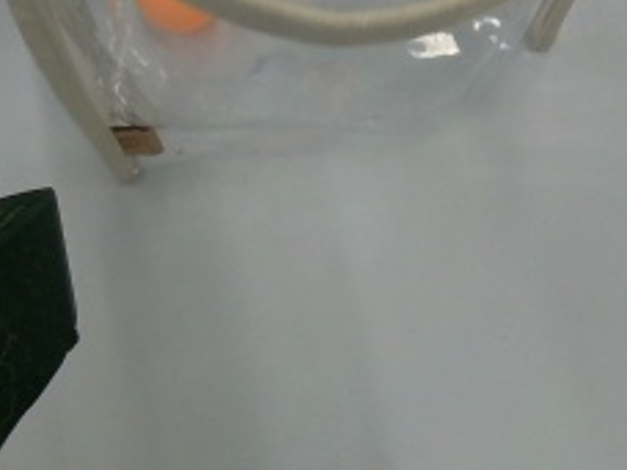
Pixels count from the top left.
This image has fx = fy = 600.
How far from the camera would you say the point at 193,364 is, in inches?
11.8 in, roughly.
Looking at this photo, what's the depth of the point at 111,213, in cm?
Its depth is about 30.8 cm.
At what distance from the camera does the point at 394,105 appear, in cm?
Roughly 31.0 cm.
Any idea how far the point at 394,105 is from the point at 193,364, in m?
Close to 0.166 m.
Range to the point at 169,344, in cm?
The point at 169,344 sits about 30.0 cm away.
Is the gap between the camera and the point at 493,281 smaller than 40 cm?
yes
